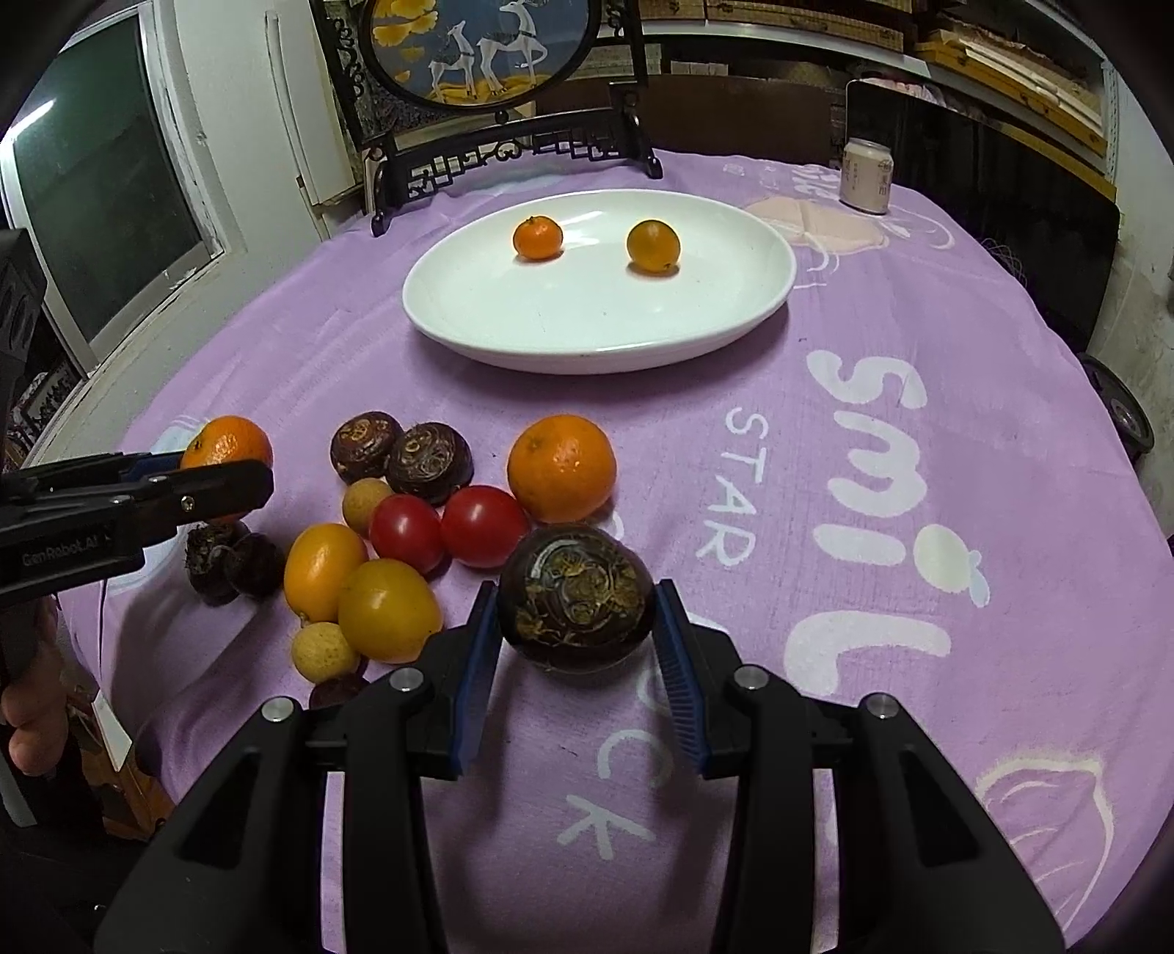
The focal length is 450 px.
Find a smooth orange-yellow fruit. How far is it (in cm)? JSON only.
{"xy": [328, 551], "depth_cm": 14.5}
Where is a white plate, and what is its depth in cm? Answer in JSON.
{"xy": [577, 312], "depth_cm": 26.0}
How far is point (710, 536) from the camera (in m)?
0.162
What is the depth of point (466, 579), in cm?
16.3
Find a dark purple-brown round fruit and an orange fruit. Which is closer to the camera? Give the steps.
Dark purple-brown round fruit: at (572, 591), depth ≈ 10.5 cm
Orange fruit: at (560, 472), depth ≈ 15.2 cm
Depths: 10.5 < 15.2
Answer: dark purple-brown round fruit
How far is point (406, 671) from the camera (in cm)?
7.6
